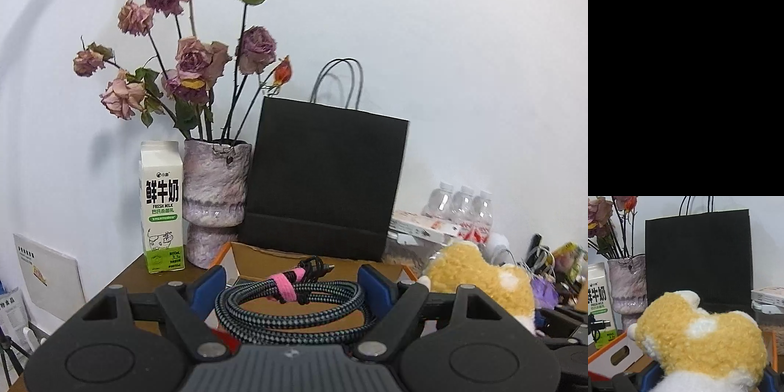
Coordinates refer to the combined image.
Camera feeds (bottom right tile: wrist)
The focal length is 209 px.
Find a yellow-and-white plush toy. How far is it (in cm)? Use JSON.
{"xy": [702, 336], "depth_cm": 11.0}
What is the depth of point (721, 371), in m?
0.10
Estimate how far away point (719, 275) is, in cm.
43.3
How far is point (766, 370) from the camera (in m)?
0.11
